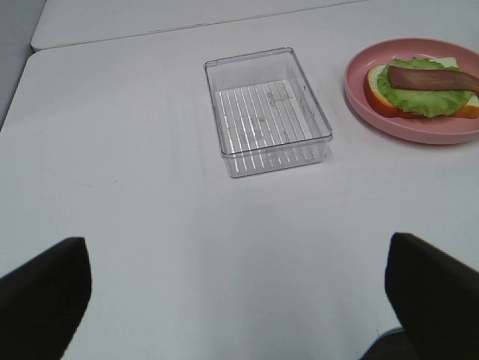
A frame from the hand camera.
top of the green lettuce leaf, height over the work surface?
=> around 3.2cm
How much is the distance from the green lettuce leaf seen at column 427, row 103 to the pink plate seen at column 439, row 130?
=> around 3.7cm
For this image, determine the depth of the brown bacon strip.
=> around 50.5cm
